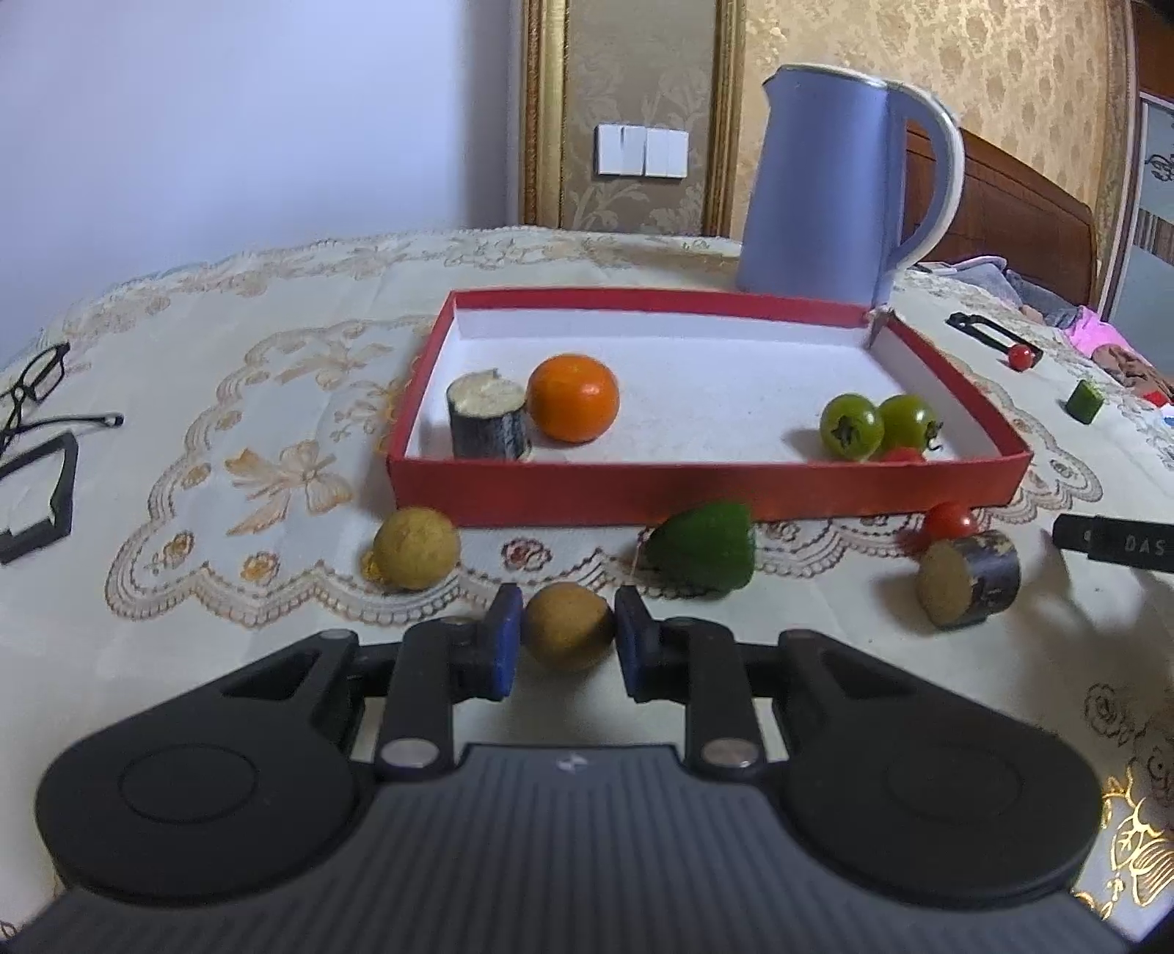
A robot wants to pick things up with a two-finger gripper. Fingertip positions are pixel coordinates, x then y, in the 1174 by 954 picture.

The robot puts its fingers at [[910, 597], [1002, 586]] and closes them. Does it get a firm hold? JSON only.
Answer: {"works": true}

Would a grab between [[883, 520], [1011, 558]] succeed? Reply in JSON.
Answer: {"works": false, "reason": "misses"}

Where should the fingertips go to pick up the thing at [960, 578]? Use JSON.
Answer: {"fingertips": [[886, 569], [1024, 606]]}

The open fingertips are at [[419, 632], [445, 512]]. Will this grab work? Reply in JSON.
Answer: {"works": false, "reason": "blocked"}

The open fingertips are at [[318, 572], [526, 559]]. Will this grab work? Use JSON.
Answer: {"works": true}

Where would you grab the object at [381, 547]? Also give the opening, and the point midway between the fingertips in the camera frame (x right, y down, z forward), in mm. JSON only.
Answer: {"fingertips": [[360, 556], [483, 569]], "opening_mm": 45, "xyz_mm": [-54, 34, 184]}

